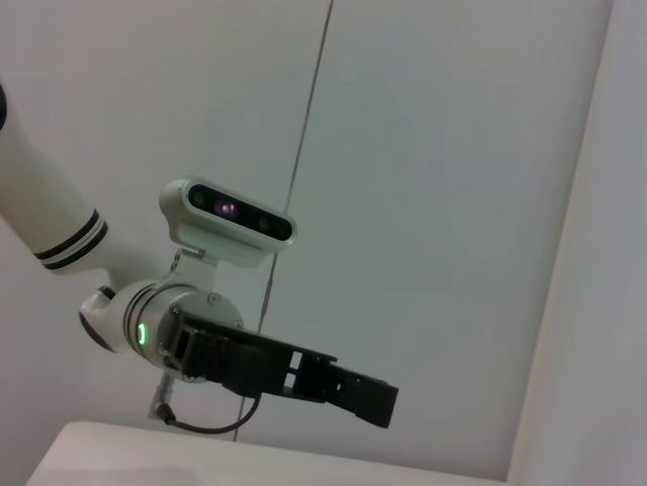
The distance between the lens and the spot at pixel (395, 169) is 767 mm.
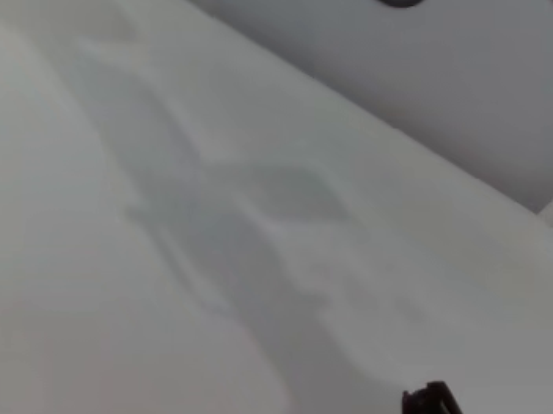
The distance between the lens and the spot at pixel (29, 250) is 368 mm.
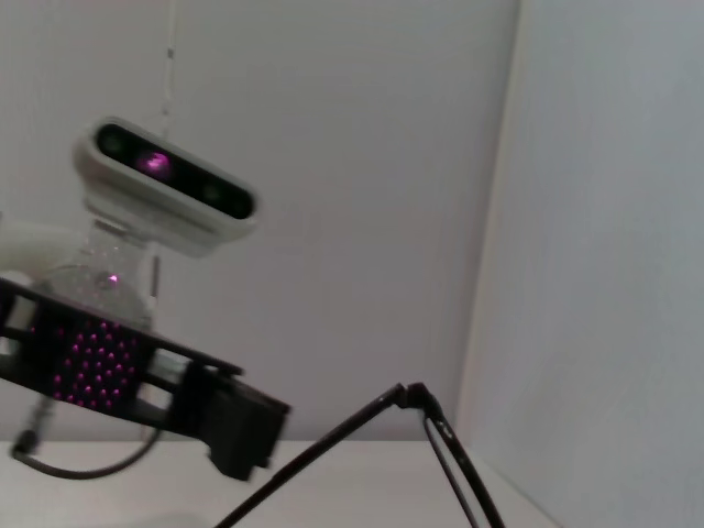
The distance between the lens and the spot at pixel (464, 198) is 775 mm.
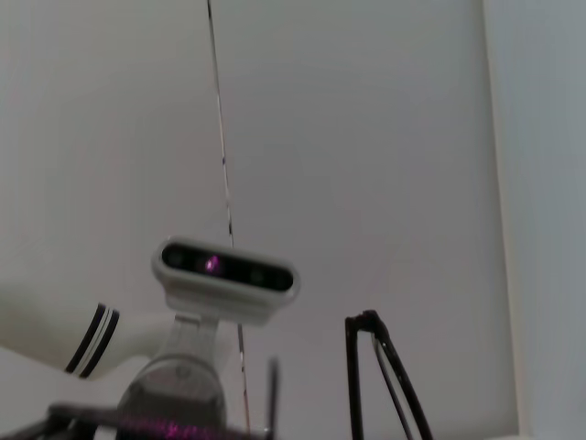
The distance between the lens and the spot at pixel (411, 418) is 746 mm.
